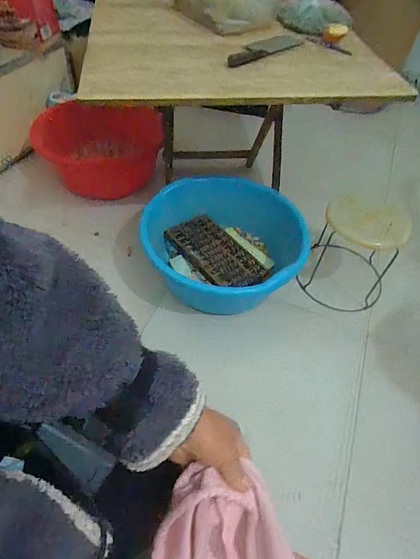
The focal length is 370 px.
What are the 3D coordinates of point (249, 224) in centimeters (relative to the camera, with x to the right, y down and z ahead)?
(13.2, -18.6, 123.4)

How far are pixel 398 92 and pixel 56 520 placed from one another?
100.4 centimetres

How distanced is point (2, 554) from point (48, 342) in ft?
0.540

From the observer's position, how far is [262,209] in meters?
1.168

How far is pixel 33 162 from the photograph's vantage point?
4.165 feet

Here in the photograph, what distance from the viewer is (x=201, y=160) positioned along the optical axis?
144.8 cm

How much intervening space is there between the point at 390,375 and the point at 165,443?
2.937 feet

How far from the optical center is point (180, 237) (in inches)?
44.26

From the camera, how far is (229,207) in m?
1.178

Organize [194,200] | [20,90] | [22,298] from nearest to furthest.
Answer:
1. [22,298]
2. [194,200]
3. [20,90]

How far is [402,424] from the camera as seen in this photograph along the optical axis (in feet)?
3.175

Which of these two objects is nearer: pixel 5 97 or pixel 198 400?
pixel 198 400

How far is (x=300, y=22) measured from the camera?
3.569 feet

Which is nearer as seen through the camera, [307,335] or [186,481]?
[186,481]

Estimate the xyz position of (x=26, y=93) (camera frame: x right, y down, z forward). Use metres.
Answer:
(-0.651, -0.659, 1.306)

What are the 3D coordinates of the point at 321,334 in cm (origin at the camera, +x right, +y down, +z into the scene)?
(32.4, 15.9, 106.6)

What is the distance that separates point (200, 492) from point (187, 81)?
2.741 feet

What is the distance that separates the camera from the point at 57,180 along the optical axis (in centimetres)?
127.2

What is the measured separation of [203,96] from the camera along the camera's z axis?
30.68 inches

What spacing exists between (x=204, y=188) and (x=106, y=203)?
0.378 m

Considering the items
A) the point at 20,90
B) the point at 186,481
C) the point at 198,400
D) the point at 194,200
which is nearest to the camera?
the point at 198,400

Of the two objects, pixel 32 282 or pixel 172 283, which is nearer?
pixel 32 282

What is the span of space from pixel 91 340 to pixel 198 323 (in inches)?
31.72
